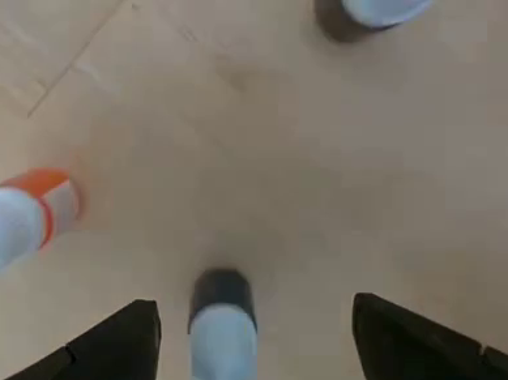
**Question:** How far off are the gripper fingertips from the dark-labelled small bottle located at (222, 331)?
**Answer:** 0.013 m in a straight line.

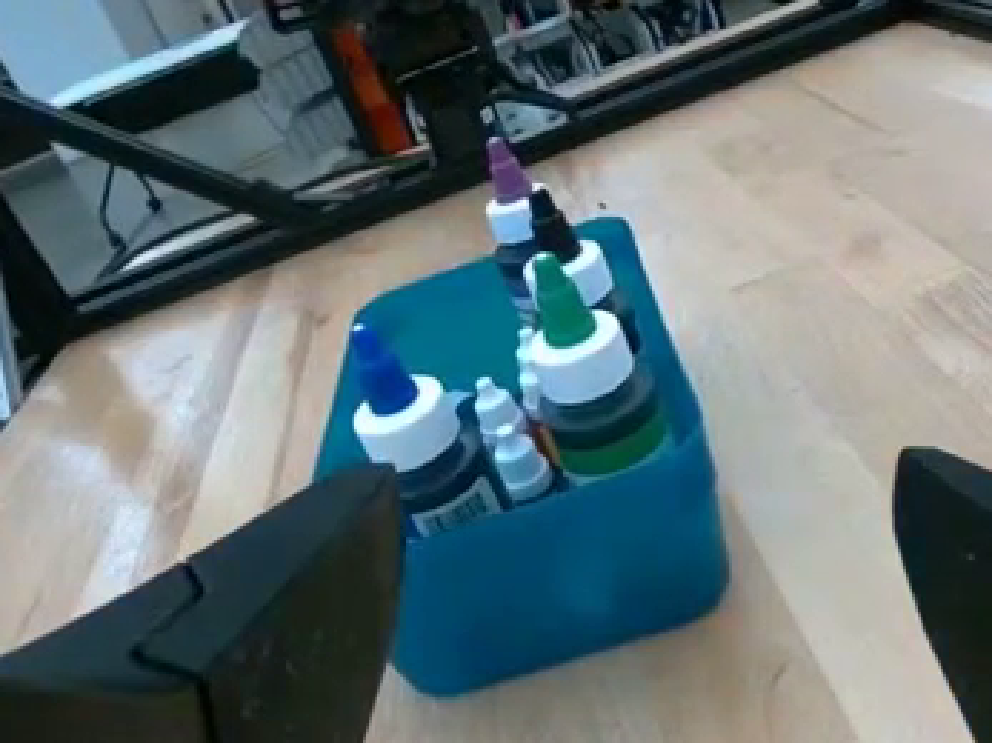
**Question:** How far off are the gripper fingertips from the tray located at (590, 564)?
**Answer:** 0.171 m in a straight line.

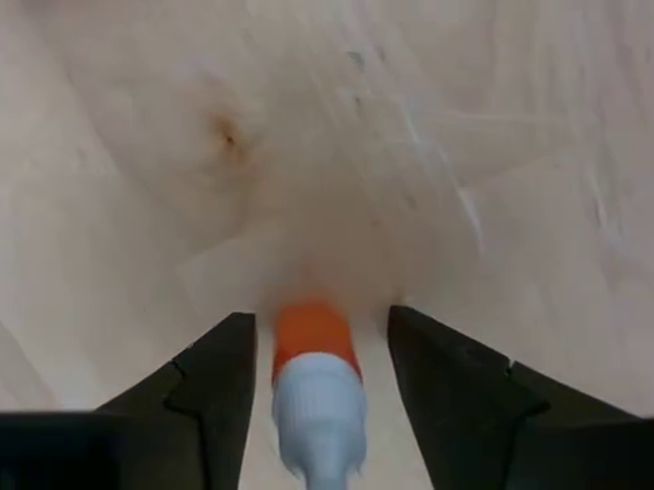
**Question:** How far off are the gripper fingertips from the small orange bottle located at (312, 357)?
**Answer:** 0.022 m in a straight line.

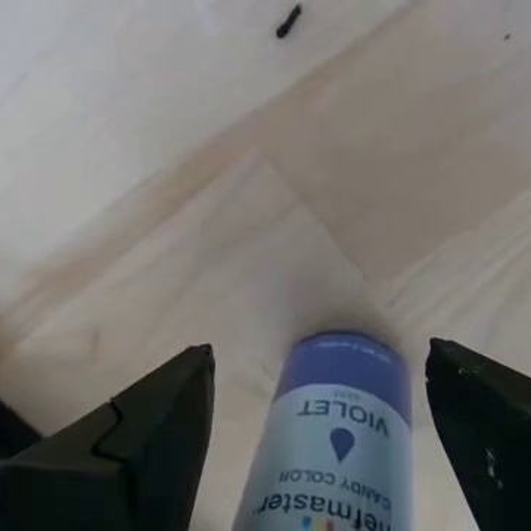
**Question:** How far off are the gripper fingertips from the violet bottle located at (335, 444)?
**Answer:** 0.021 m in a straight line.

